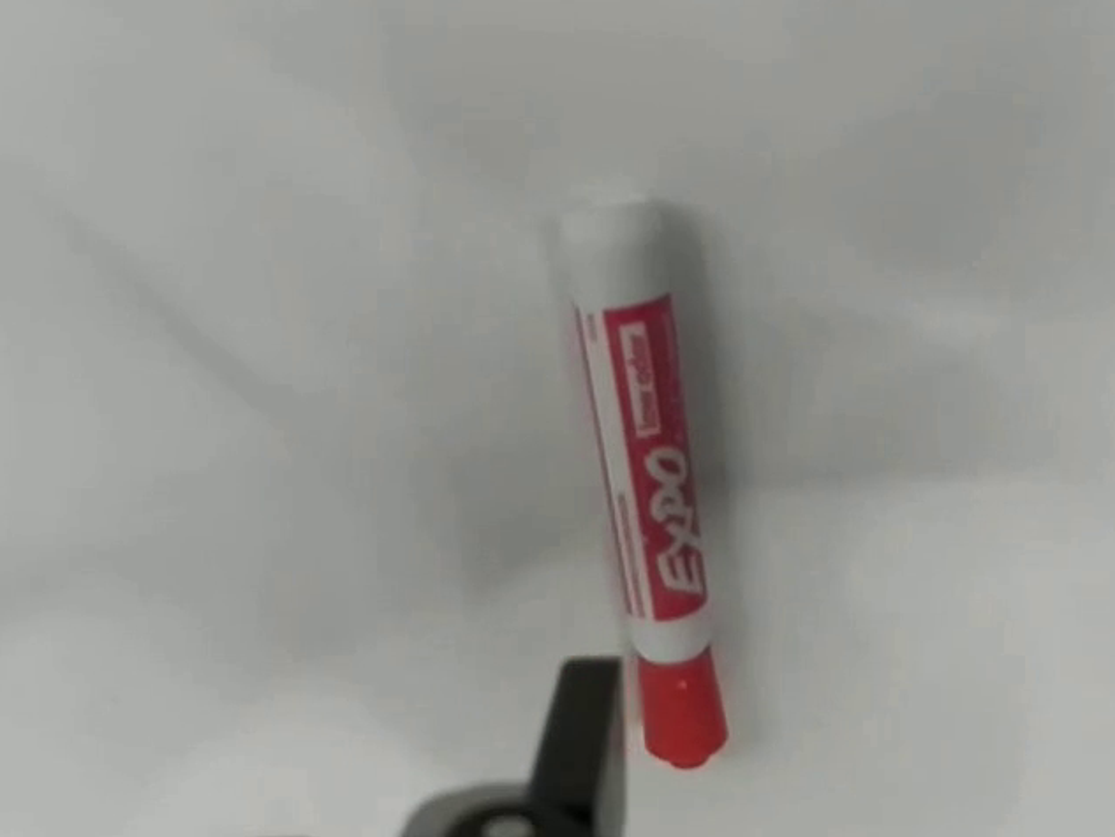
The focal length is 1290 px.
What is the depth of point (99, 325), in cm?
25.4
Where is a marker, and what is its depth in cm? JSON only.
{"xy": [610, 233], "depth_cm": 24.6}
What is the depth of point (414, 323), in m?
0.259
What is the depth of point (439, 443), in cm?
27.0
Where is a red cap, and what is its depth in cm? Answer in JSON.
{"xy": [680, 695], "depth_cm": 27.8}
